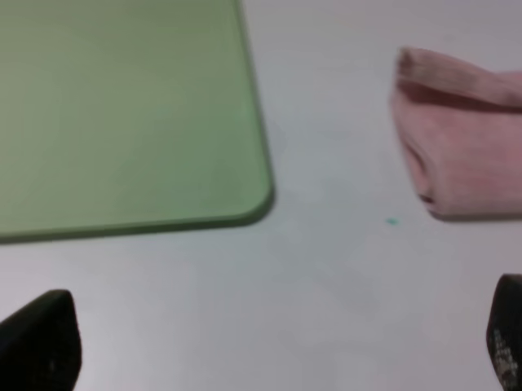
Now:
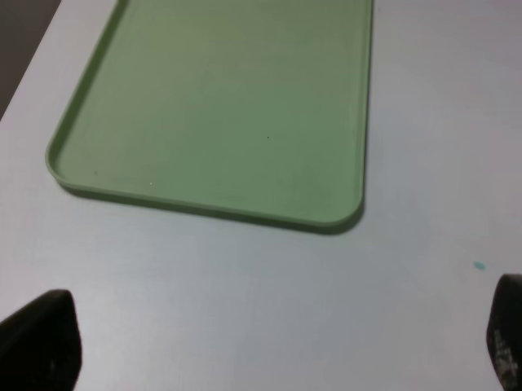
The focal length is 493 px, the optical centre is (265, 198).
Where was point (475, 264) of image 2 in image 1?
[386, 221]
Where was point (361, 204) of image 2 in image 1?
[272, 189]
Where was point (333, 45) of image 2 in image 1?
[211, 36]
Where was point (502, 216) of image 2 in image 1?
[402, 170]
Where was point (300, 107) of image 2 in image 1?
[192, 104]
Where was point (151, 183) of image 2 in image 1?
[50, 215]
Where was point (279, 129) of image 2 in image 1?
[175, 131]
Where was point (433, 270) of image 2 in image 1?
[350, 236]
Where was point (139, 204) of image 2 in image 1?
[42, 241]
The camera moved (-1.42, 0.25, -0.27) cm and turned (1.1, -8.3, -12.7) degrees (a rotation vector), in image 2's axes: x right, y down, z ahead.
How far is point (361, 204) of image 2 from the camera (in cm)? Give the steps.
Same point in image 1: (272, 189)
Lens distortion: small
Corrected for the turn = (272, 189) rotated by (-1.1, 8.3, 12.7) degrees = (344, 208)
Disparity in x = 344 − 361 = -17 px
Pixels from centre = 344 − 265 = 79 px
Depth = (focal length × move right − pixels from centre × move ahead) / disparity = (493 × (-1.42) − 79 × (-0.27)) / (-17) = (-700.06 − (-21.33)) / (-17) = -678.73 / (-17) = 39.9 cm
